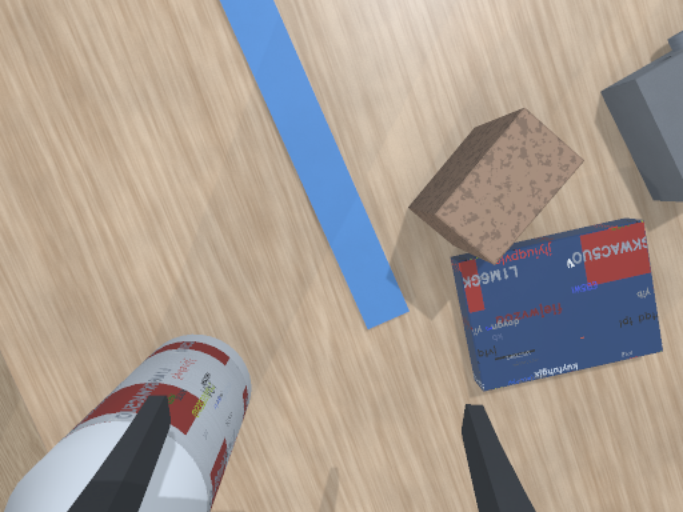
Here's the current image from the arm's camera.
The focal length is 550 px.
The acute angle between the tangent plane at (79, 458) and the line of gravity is 27°.
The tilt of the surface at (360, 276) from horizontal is 0°.
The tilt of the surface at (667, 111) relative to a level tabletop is 0°.
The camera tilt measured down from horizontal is 83°.
